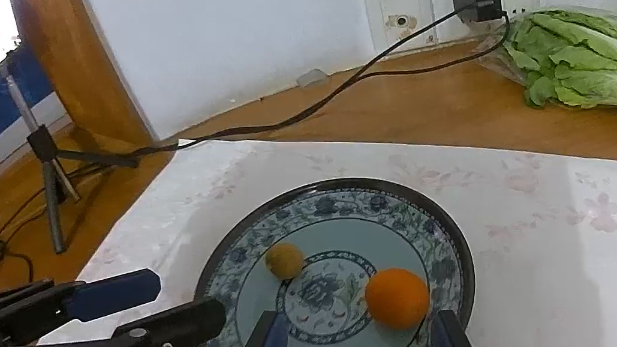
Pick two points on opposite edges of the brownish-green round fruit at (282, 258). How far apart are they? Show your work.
Real span ≈ 2.5 cm
Edge pixels: (271, 246), (298, 274)
Apparent span = √((298 - 271)² + (274 - 246)²) = 39 px
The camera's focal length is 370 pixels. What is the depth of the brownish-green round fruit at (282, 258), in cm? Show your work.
Distance = focal length · real span / apparent span = 370 · 2.5 / 39 = 23.7 cm
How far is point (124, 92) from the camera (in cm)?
39.4
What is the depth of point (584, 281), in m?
0.194
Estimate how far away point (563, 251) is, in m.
0.212
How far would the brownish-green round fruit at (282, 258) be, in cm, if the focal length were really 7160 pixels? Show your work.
Distance = focal length · real span / apparent span = 7160 · 2.5 / 39 = 459.0 cm
